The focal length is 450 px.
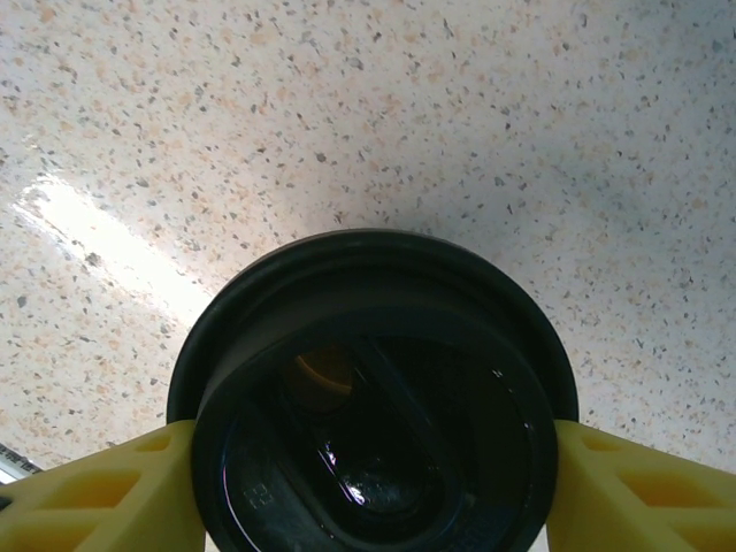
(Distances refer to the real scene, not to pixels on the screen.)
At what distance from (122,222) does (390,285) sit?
14.4 centimetres

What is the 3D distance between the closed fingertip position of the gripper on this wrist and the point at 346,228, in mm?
105

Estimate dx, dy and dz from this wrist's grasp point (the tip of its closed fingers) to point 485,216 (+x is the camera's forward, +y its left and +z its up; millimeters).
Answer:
(89, -46, 60)

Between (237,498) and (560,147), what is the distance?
165 mm

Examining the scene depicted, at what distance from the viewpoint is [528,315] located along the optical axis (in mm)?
87

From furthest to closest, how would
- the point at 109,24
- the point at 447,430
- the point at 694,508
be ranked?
the point at 109,24
the point at 447,430
the point at 694,508

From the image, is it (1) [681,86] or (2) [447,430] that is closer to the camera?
(2) [447,430]

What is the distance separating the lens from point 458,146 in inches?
6.90

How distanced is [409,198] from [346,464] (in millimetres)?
119

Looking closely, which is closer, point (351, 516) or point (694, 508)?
point (694, 508)

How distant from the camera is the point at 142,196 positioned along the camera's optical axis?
0.176m

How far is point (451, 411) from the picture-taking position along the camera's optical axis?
0.265 ft

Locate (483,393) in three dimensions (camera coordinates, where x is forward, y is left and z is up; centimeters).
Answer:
(8.0, -2.0, -2.0)

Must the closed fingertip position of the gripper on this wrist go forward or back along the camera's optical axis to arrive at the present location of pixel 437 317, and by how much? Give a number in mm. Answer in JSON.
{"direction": "back", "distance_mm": 19}

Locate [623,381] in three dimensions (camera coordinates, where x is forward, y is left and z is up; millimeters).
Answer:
(201, -115, -45)

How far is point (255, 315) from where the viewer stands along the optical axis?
8.2 centimetres

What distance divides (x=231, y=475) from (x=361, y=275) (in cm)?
4.3

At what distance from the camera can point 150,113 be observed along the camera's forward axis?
0.169 meters

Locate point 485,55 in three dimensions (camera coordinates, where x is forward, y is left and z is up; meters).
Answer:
(0.168, -0.044, 0.084)

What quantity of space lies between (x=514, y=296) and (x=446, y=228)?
0.327 feet

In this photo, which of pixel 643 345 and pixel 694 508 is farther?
pixel 643 345

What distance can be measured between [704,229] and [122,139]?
0.237 meters

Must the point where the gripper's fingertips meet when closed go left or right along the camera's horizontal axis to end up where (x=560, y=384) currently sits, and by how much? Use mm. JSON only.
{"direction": "right", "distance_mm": 37}

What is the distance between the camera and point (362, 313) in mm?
73

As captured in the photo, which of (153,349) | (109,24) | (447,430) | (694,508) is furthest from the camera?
(153,349)

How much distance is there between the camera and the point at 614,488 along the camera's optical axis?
6.5 centimetres

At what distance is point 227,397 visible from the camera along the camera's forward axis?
2.93 inches
